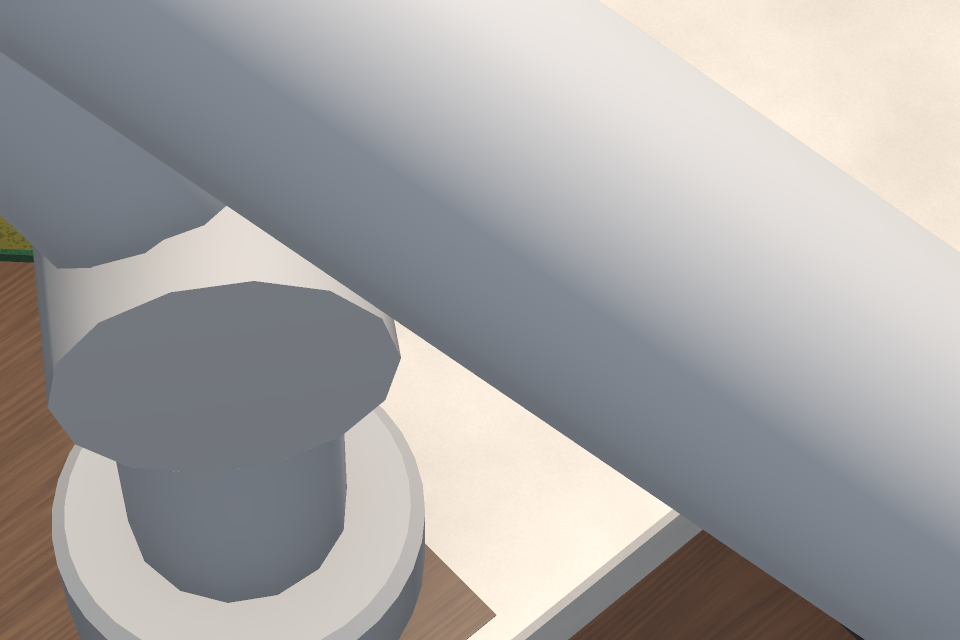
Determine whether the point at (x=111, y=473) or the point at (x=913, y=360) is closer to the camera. The point at (x=913, y=360).
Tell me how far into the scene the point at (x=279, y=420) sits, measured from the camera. 57.9cm.
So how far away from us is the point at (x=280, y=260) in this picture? 53.6cm.
